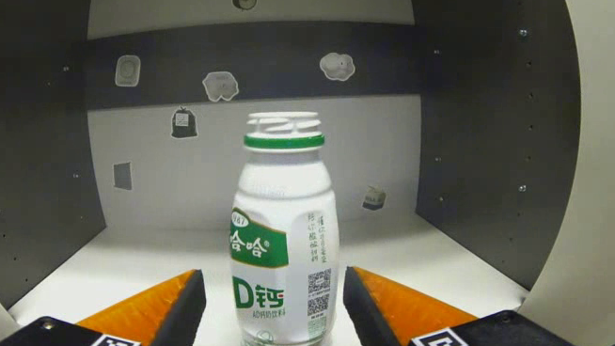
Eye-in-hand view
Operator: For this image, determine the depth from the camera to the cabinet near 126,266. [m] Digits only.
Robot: 0.297
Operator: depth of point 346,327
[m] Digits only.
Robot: 0.226
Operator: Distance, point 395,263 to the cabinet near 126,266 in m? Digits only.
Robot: 0.314
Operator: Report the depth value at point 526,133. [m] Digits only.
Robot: 0.223
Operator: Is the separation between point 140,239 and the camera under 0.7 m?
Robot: Yep
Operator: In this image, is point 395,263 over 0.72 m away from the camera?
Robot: Nope
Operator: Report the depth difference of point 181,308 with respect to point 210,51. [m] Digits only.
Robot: -0.228
